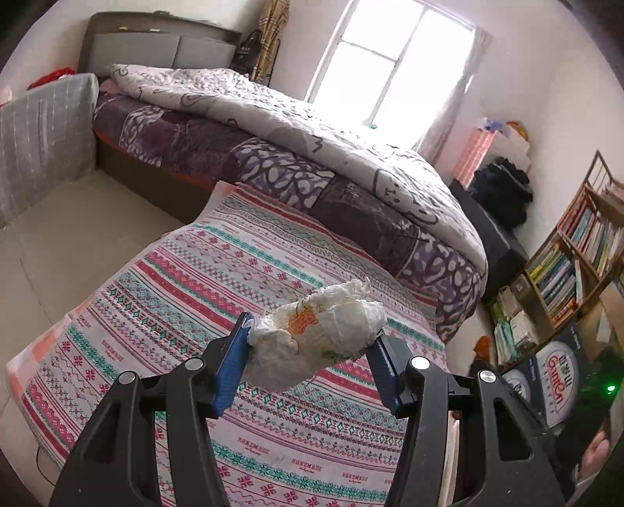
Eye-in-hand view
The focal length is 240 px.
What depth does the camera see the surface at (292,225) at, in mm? Estimated at 538 millimeters.
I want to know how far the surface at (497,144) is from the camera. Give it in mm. 1346 millimeters from the camera.
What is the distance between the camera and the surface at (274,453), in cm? Depth: 21.4 centimeters.
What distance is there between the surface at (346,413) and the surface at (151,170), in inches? roughly 35.2 inches
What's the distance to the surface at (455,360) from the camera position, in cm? 78.1 centimeters.
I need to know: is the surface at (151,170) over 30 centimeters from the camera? Yep
